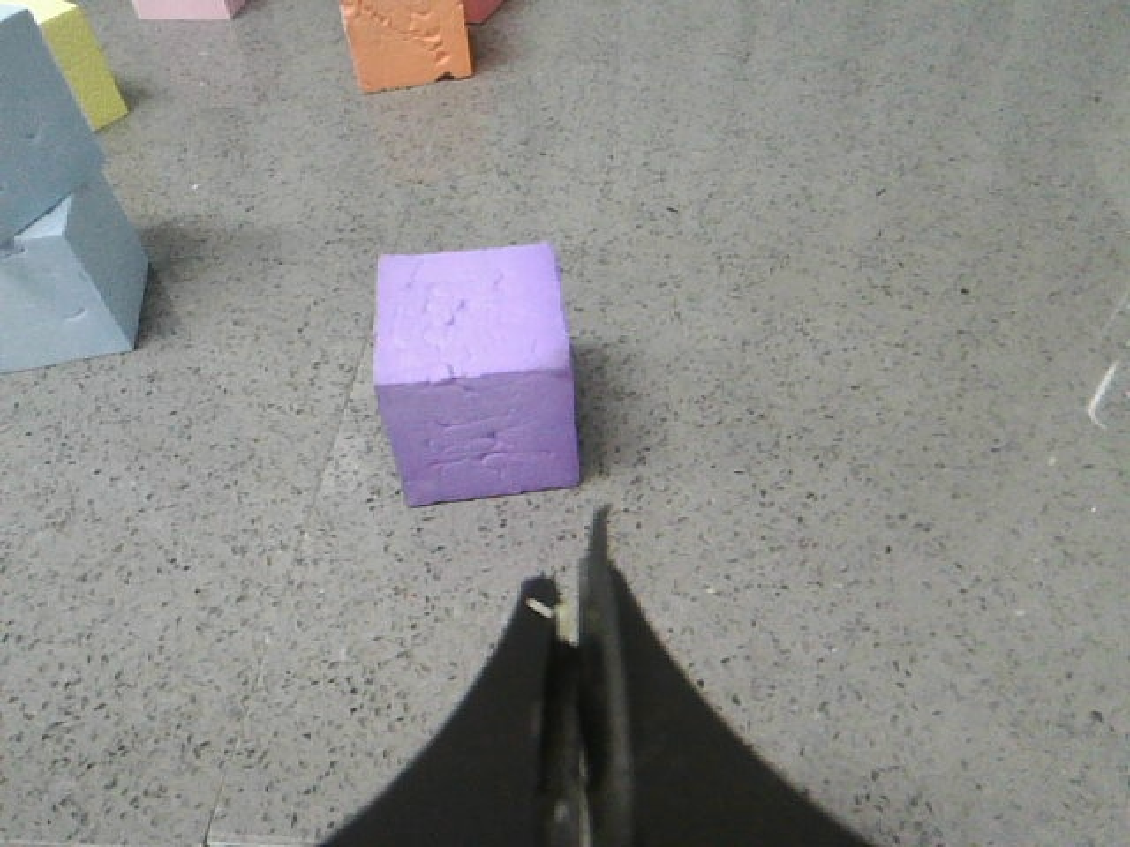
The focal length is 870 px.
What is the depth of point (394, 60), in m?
0.474
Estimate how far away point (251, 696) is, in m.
0.251
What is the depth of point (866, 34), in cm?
50.0
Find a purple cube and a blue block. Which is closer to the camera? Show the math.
Purple cube: at (472, 369), depth: about 25.2 cm
Blue block: at (73, 272), depth: about 32.1 cm
Depths: 25.2 < 32.1
Answer: purple cube
